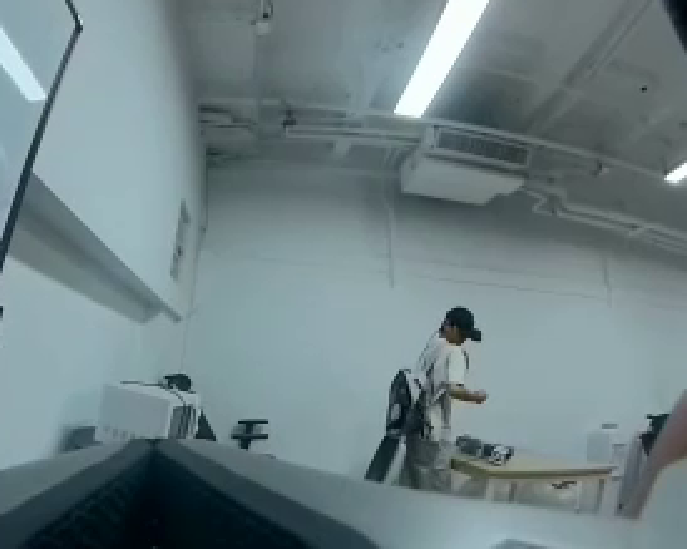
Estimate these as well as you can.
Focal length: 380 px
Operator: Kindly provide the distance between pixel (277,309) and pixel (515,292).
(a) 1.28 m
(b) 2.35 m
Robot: (b)
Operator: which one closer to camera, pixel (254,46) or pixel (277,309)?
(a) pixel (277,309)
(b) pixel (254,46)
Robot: (b)
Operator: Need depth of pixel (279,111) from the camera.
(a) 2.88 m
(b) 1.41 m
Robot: (a)
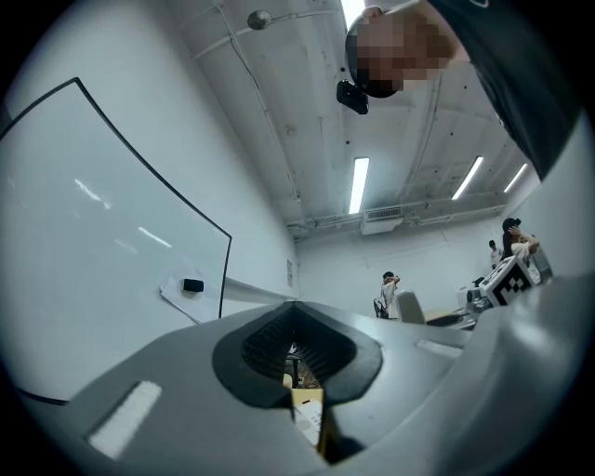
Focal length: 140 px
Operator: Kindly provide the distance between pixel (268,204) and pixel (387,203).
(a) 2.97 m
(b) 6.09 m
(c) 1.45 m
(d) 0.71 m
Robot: (a)
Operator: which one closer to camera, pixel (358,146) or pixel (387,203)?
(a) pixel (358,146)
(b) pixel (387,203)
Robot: (a)
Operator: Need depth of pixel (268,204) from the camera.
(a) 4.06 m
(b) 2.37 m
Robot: (b)
